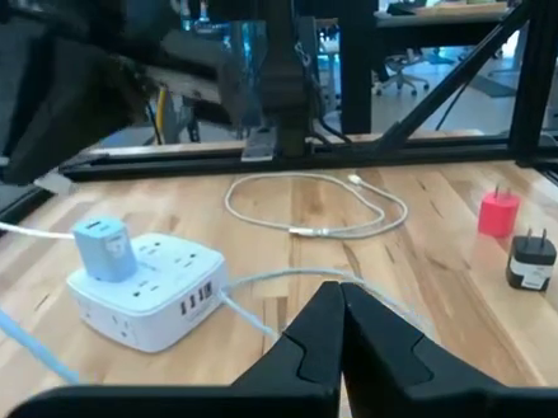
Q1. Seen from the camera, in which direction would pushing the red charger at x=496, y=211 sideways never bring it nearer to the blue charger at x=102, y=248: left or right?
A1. right

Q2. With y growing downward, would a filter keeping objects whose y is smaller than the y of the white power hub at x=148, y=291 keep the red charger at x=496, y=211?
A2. yes

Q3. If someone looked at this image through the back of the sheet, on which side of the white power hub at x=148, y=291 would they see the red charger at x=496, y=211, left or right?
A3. left

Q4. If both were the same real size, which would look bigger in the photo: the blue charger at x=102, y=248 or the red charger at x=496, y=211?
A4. the blue charger

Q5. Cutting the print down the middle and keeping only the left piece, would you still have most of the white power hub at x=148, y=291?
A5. yes

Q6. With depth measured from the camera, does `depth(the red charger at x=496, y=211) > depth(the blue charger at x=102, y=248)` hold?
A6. yes

